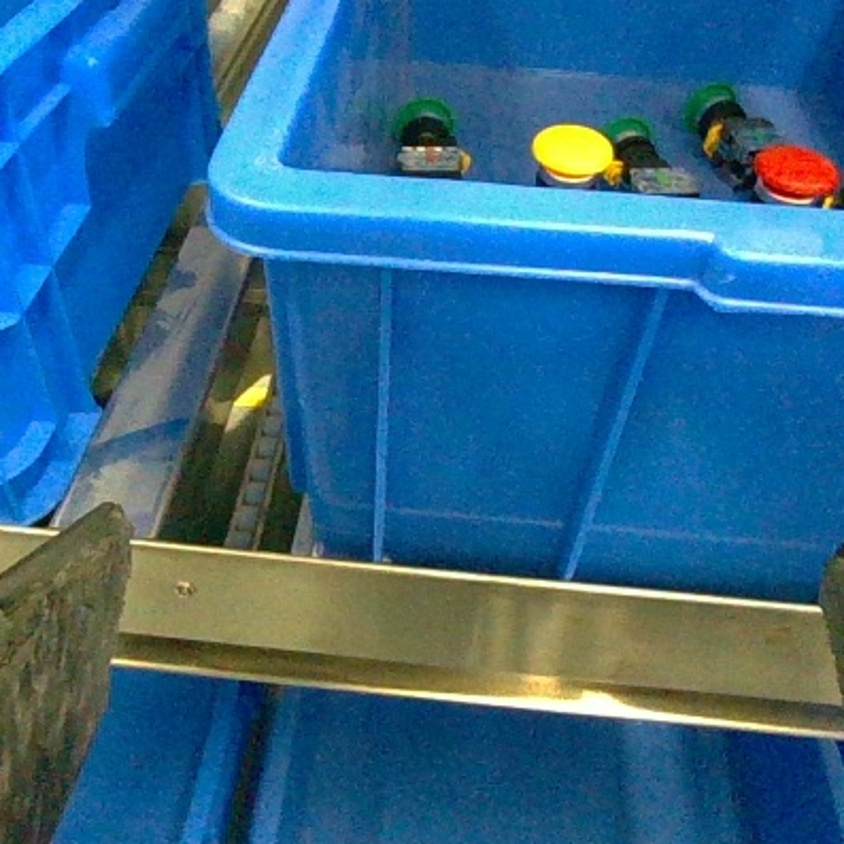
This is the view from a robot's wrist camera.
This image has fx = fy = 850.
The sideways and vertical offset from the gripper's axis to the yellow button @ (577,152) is 8.3 cm to the right and 5.3 cm down.
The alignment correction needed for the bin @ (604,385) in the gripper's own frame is 4.6 cm to the right and 4.8 cm down.
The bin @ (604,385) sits 13.1 cm from the gripper's fingertips.
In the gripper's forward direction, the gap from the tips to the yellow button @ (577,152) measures 34.3 cm.
